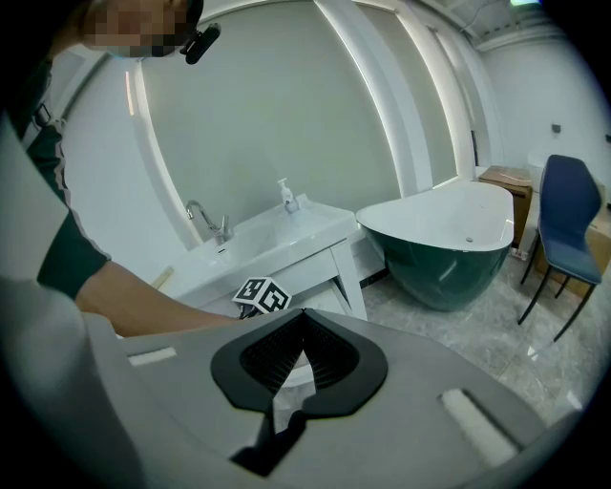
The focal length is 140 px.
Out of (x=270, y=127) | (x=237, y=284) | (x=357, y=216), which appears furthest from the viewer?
(x=270, y=127)

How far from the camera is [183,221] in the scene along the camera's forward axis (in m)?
0.773

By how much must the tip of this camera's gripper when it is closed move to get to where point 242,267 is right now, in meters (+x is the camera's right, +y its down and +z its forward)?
(-0.141, 0.012, 0.209)

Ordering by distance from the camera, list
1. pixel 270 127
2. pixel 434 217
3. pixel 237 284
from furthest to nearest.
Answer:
1. pixel 434 217
2. pixel 270 127
3. pixel 237 284

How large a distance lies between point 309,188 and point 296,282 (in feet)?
2.353

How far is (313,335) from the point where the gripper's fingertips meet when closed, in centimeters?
2.5

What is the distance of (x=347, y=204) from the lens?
1.015 meters

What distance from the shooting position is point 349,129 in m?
0.832

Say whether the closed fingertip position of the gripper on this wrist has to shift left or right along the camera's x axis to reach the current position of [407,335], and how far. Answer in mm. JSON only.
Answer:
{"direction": "right", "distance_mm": 62}

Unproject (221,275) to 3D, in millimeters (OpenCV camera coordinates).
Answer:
(-199, 85, 309)

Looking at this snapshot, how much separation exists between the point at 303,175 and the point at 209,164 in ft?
1.974

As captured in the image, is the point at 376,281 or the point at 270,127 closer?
the point at 270,127

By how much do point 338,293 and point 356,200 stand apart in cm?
78.6

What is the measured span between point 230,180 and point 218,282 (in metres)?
0.734

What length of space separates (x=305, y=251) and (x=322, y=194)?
711mm

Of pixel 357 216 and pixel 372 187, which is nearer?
pixel 357 216

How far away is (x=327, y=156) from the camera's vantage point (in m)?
0.873

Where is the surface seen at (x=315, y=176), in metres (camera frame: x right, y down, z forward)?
(0.063, -0.419, 0.905)

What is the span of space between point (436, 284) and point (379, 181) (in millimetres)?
862

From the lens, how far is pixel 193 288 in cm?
30.4

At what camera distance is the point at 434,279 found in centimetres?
38.4

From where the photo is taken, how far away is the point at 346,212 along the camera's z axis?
14.27 inches

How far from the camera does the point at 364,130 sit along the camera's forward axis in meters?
0.849

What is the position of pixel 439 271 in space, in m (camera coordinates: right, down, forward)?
(0.412, 0.098, 0.346)

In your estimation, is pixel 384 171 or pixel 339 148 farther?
pixel 384 171

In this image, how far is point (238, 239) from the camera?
69.2cm

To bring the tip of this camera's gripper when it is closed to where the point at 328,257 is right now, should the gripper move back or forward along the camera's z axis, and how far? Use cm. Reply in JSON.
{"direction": "forward", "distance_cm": 25.7}
